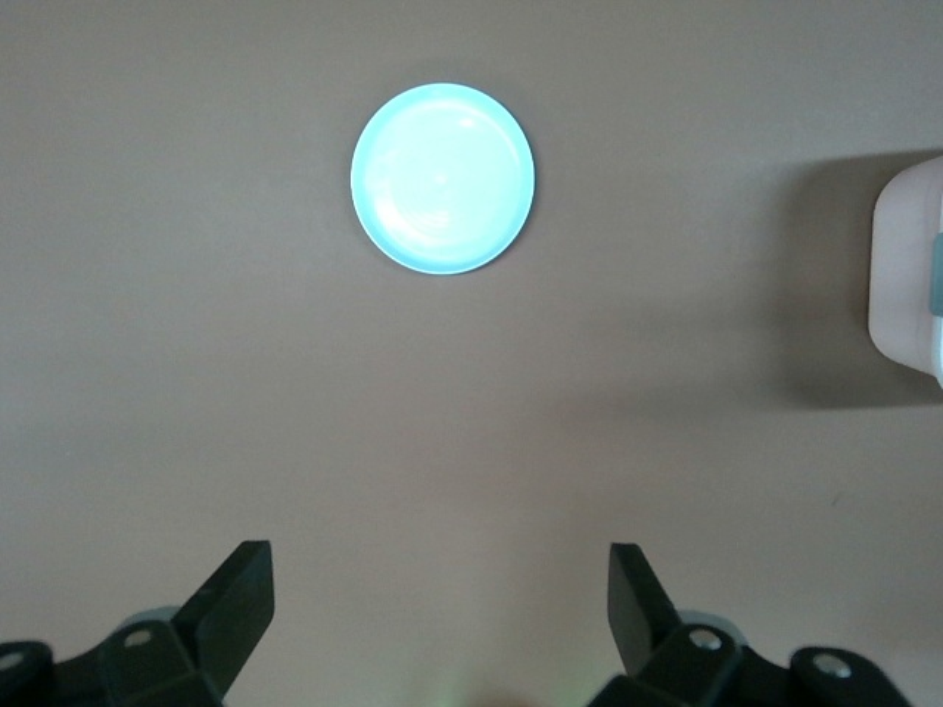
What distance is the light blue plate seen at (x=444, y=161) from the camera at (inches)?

22.8 inches

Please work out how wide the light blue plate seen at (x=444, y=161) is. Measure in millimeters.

185 millimeters

